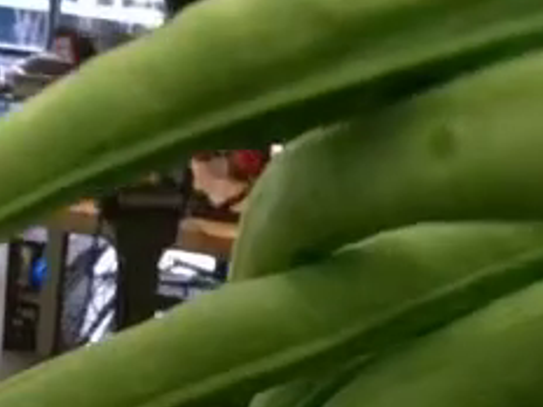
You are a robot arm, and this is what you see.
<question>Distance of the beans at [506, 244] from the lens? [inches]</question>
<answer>2.6 inches</answer>
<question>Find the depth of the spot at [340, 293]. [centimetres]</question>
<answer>6.8 centimetres</answer>
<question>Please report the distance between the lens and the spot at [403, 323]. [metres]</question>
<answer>0.067 metres</answer>
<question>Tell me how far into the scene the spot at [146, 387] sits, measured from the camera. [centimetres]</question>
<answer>7.0 centimetres</answer>
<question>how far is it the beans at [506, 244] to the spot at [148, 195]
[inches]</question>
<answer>24.9 inches</answer>
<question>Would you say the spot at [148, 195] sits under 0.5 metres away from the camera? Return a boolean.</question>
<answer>false</answer>
